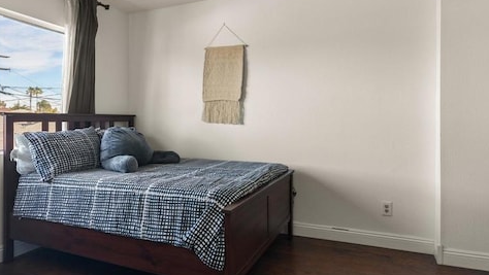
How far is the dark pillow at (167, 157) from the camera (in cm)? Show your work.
Edge pixels: (151, 157), (180, 158)
Physical span ~ 28.2 cm
Span in pixels = sqrt((180 - 151)**2 + (158 - 157)**2) = 29 px
Focal length ~ 310 px
Distance from the camera = focal length * physical span / span in pixels = 310 * 28.2 / 29 = 301.4 cm
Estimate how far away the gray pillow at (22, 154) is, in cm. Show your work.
Edge pixels: (15, 134), (27, 174)
Physical span ~ 31.5 cm
Span in pixels = sqrt((27 - 15)**2 + (174 - 134)**2) = 42 px
Distance from the camera = focal length * physical span / span in pixels = 310 * 31.5 / 42 = 232.5 cm
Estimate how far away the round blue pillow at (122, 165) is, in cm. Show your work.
Edge pixels: (101, 164), (138, 164)
Physical span ~ 28.8 cm
Span in pixels = 138 - 101 = 37 px
Distance from the camera = focal length * physical span / span in pixels = 310 * 28.8 / 37 = 241.3 cm
